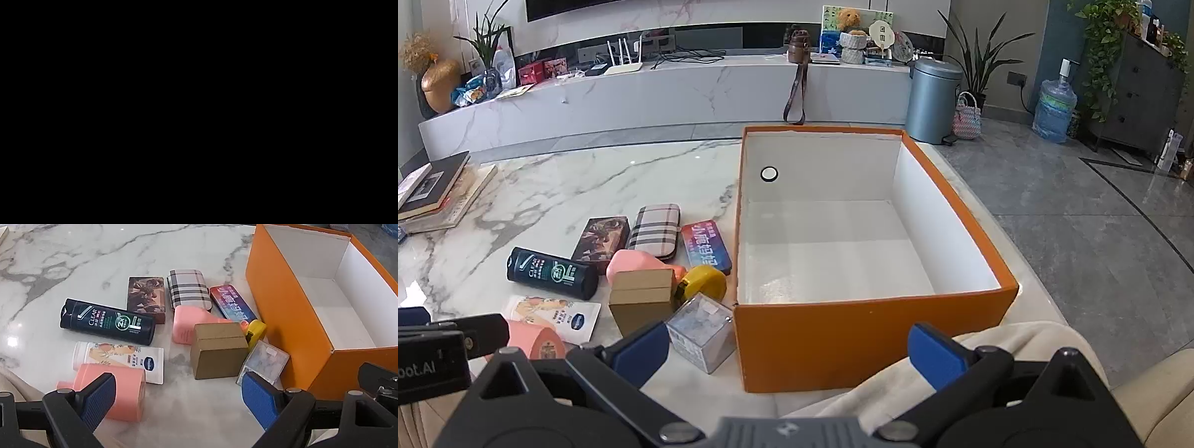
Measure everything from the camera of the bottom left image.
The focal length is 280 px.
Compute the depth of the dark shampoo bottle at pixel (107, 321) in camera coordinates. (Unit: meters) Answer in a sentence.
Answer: Measured from the camera, the dark shampoo bottle at pixel (107, 321) is 0.368 m away.
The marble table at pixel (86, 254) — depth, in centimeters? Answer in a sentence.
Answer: In camera coordinates, the marble table at pixel (86, 254) has a depth of 53.5 cm.
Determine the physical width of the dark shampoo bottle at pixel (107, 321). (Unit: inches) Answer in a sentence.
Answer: A gripper closing on the dark shampoo bottle at pixel (107, 321) needs an opening of about 1.6 in.
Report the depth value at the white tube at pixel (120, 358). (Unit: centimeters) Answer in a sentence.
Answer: From the viewpoint of this photo, the white tube at pixel (120, 358) is 33.5 cm away.
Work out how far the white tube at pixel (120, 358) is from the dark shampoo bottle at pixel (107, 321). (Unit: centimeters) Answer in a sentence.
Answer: The Euclidean distance from the white tube at pixel (120, 358) to the dark shampoo bottle at pixel (107, 321) measures 6.0 cm.
